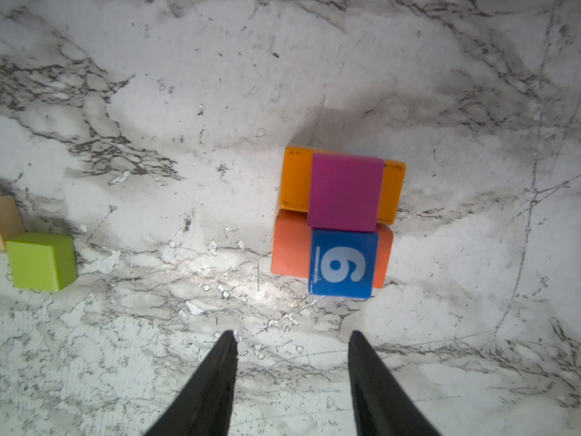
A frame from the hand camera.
Query: The magenta block at <347, 177> width?
Result: Approximately 3 centimetres.
Query: Using depth, how far is the orange slab at <292, 231> from the magenta block at <347, 177>?
Result: Approximately 4 centimetres.
Query: Depth estimate for the magenta block at <347, 177>, please.
Result: Approximately 10 centimetres.
Query: what depth is the orange slab at <292, 231> at
Result: Approximately 13 centimetres.
